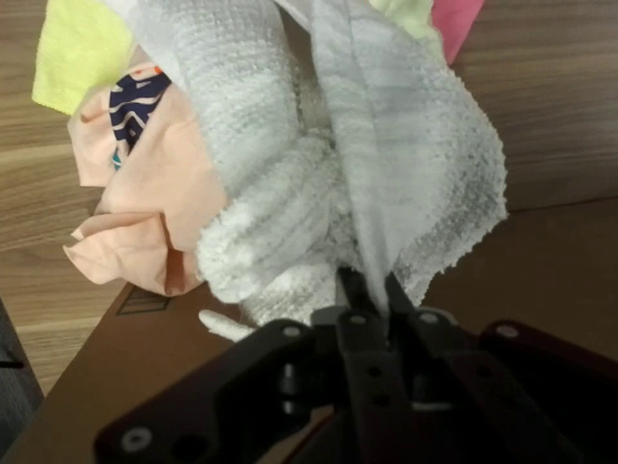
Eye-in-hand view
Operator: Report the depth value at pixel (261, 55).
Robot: 157 mm
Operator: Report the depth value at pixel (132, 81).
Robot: 276 mm
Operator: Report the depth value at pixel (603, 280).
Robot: 284 mm
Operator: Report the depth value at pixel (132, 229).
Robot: 326 mm
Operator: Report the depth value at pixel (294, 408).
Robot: 121 mm
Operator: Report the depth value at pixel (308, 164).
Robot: 159 mm
